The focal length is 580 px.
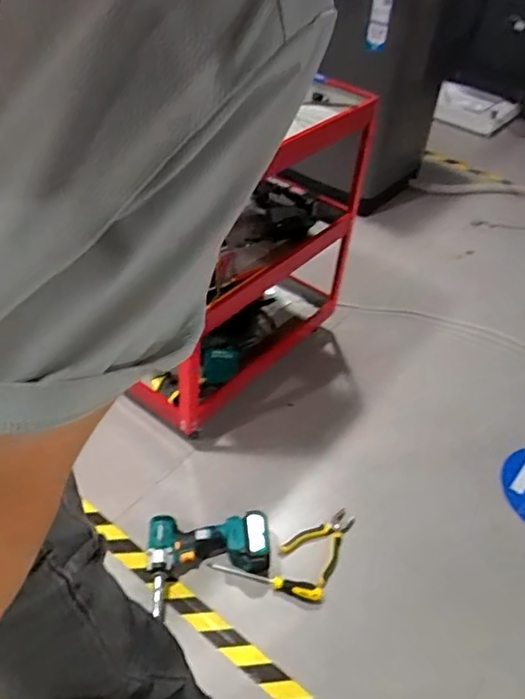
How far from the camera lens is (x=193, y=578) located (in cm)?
120.6

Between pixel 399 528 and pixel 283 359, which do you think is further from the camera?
pixel 283 359

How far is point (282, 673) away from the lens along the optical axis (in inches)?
42.33

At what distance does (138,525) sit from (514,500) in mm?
881

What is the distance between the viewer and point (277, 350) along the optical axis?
1737mm

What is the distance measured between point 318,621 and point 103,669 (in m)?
0.631

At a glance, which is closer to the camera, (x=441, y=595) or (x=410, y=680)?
(x=410, y=680)

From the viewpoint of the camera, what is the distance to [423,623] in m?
1.170

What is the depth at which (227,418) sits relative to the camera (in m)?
1.627

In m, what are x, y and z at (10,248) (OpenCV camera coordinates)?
(-0.073, -0.029, 0.168)

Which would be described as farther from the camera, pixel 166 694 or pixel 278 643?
pixel 278 643

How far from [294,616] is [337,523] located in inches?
9.27

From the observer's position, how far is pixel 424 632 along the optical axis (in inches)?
45.41

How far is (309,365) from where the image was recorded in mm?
1742

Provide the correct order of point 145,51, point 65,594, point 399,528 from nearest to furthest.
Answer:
1. point 145,51
2. point 65,594
3. point 399,528

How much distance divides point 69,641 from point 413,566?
0.897 metres

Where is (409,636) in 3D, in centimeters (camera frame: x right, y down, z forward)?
(29.6, 57.9, 114.9)

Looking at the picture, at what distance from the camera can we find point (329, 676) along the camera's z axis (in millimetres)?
1079

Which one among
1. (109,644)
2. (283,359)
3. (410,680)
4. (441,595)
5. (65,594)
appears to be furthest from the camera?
(283,359)

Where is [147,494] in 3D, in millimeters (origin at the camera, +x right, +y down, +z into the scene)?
(-262, 332, 1325)

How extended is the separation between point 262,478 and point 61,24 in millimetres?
1328

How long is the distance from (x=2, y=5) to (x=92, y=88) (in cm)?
2.9

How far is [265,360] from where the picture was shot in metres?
1.722
